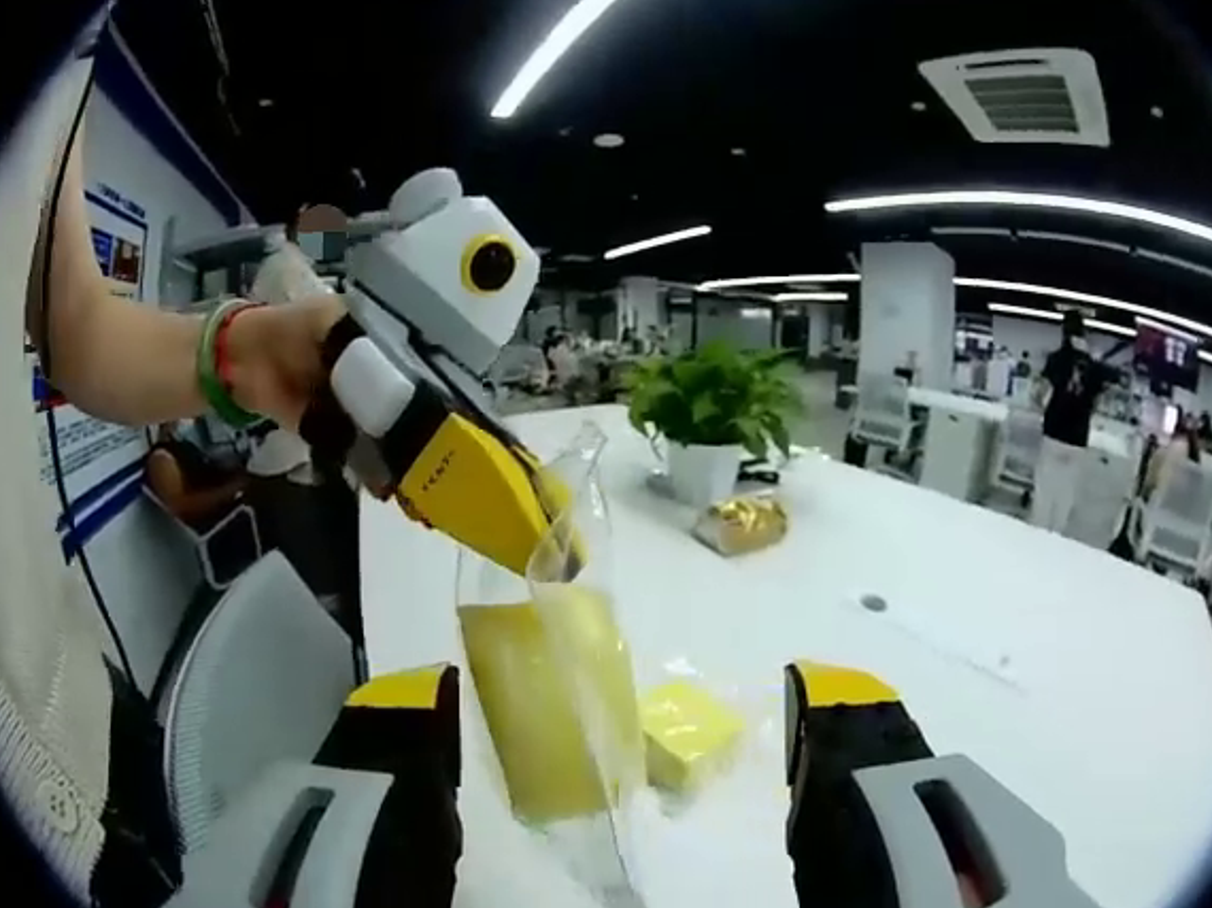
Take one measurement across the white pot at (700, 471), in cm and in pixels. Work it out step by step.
Actual size: about 12.7 cm
Edge pixels: (670, 474), (733, 476)
Size in pixels = sqrt((733 - 670)^2 + (476 - 474)^2) = 63 px
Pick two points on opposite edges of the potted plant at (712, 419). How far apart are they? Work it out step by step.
Actual size: about 27.9 cm
Edge pixels: (663, 437), (796, 391)
Size in pixels = sqrt((796 - 663)^2 + (437 - 391)^2) = 141 px
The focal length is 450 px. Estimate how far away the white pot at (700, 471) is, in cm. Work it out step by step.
Depth = focal length * actual size / size in pixels = 450 * 12.7 / 63 = 90.7 cm
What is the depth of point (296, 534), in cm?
98.8
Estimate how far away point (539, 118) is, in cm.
256.7
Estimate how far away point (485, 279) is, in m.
0.177
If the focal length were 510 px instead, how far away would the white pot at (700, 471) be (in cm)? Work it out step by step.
Depth = focal length * actual size / size in pixels = 510 * 12.7 / 63 = 102.8 cm
